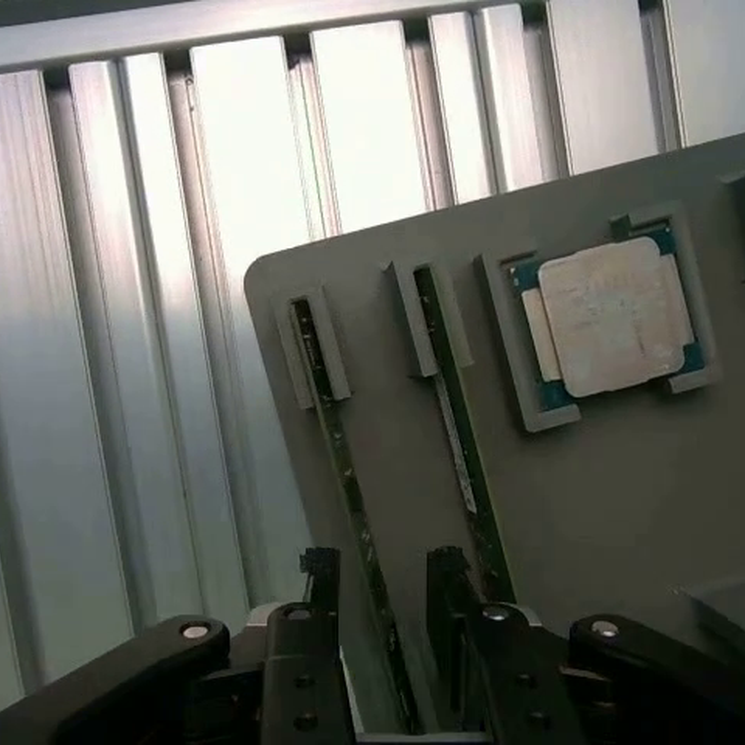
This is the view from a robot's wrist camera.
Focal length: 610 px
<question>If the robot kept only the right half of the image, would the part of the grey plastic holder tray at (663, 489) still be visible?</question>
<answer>yes</answer>
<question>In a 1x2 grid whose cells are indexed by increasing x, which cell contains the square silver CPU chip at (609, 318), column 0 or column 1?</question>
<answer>column 1</answer>
